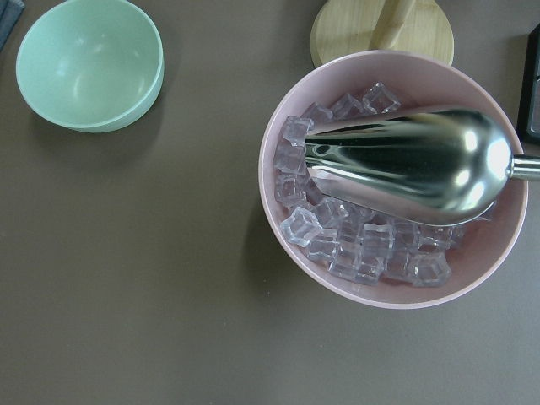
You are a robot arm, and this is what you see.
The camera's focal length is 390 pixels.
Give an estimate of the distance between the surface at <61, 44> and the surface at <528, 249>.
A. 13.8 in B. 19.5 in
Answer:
B
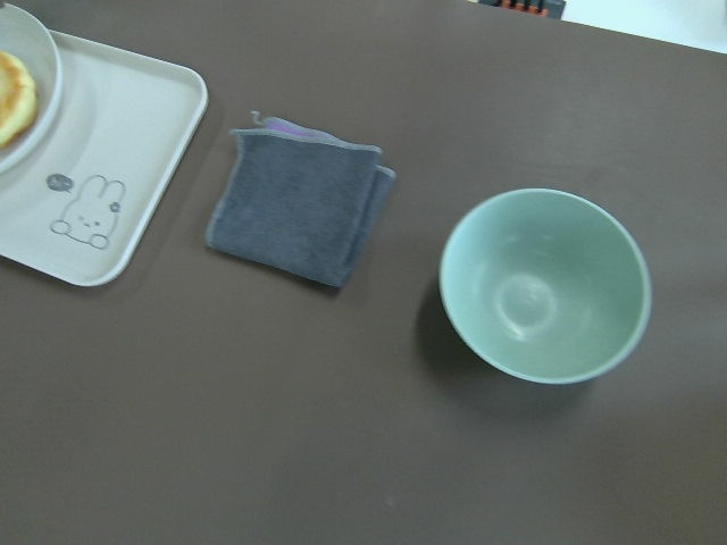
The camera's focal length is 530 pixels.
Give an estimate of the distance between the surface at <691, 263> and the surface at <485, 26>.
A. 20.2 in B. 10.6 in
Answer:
B
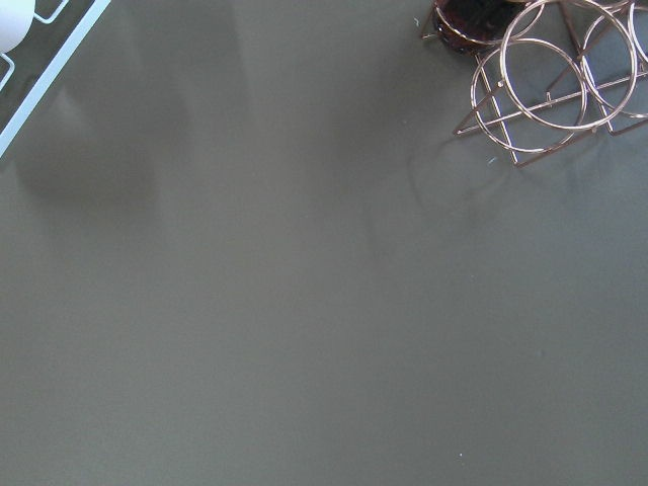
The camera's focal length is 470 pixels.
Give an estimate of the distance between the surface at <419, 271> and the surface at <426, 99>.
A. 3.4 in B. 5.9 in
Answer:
B
